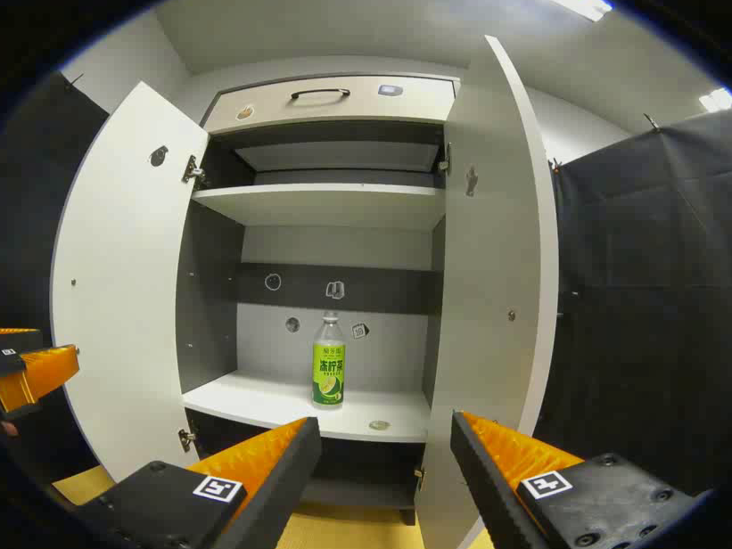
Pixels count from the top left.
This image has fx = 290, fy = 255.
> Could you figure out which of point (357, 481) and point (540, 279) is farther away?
point (357, 481)
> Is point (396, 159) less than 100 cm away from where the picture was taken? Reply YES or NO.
YES
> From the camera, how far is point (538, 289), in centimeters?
15.6 cm
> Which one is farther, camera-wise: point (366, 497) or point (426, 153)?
point (426, 153)
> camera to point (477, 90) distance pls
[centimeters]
25.2 cm
